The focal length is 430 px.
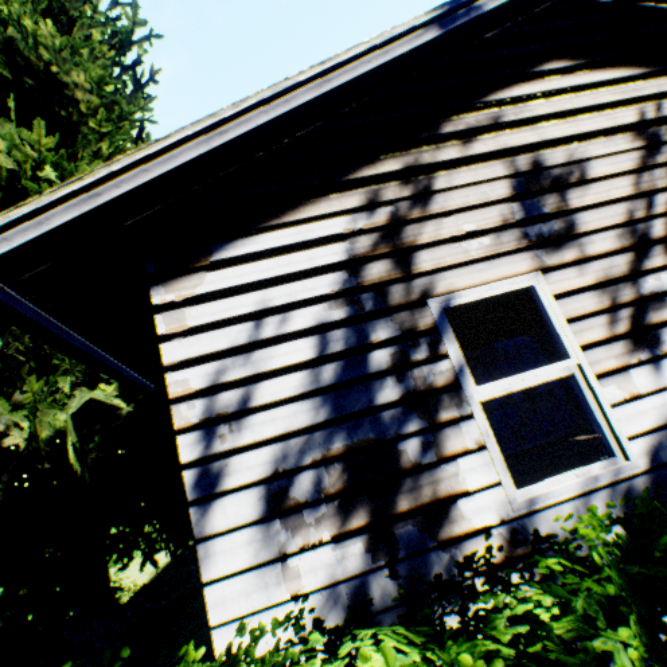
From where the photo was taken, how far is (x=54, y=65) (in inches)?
379

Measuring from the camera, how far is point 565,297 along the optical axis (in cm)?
370

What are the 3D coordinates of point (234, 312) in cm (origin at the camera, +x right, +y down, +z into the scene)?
(-77, -17, 326)

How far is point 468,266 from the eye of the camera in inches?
144

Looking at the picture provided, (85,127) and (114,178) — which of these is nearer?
(114,178)

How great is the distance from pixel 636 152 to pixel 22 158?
10521mm

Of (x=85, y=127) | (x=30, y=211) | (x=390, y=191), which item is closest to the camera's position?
(x=30, y=211)

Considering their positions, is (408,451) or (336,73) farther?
(336,73)

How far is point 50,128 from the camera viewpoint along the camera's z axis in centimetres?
986

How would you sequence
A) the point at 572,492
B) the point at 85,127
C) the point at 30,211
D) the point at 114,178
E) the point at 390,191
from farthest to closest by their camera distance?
the point at 85,127, the point at 390,191, the point at 572,492, the point at 114,178, the point at 30,211

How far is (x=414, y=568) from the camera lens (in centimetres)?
297

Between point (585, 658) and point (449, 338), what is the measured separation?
221 cm

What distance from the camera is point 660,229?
4.04 m

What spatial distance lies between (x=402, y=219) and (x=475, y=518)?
7.64 feet

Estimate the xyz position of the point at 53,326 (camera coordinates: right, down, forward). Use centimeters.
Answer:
(-258, -7, 377)

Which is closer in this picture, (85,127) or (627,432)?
(627,432)

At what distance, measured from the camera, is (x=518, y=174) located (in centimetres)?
402

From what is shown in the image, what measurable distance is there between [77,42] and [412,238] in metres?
11.7

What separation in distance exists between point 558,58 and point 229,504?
17.5ft

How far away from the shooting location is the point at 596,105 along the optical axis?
4.40m

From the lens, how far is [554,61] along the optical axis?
178 inches

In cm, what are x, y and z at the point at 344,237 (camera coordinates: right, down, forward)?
(9, -81, 358)

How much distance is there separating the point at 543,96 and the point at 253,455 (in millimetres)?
4418
